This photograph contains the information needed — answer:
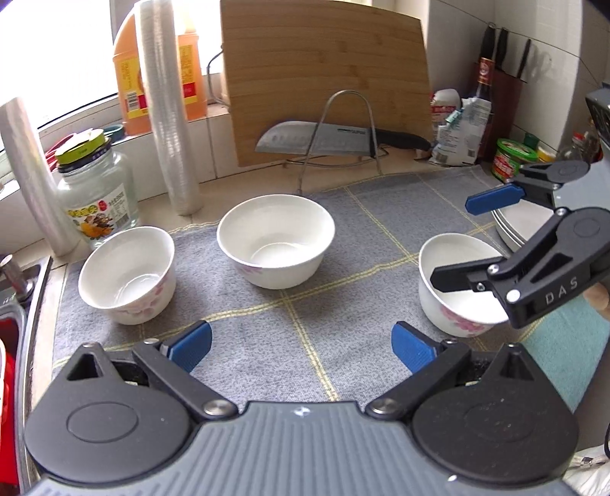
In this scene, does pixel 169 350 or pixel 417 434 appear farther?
pixel 169 350

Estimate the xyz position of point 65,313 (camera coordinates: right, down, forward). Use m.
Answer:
(-0.278, 0.067, 0.244)

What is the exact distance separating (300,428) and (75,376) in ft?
0.24

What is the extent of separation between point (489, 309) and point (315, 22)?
43.4 centimetres

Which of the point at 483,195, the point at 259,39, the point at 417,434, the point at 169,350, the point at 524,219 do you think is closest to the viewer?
the point at 417,434

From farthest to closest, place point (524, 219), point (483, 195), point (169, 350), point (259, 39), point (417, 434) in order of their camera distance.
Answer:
point (524, 219) > point (259, 39) > point (483, 195) > point (169, 350) > point (417, 434)

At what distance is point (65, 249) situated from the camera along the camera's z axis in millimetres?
314

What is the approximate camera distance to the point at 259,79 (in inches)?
12.54

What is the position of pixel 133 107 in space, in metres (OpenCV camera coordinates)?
(-0.247, -0.218, 0.323)

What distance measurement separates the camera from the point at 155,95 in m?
0.26

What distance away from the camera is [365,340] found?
0.24m

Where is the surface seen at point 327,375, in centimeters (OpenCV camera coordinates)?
(2.1, 9.7, 21.9)

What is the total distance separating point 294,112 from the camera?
0.35m

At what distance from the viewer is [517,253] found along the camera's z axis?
0.12m

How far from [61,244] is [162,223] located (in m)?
0.17

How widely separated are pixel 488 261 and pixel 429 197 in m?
0.31

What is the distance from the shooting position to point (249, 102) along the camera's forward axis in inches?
12.92

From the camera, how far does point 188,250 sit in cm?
32.0

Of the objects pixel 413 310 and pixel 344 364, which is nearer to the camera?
pixel 344 364

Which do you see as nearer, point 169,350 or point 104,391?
point 104,391

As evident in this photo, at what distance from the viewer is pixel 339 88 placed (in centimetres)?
36.1

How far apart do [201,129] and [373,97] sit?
0.27 metres

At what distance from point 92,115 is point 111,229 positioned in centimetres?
26.5
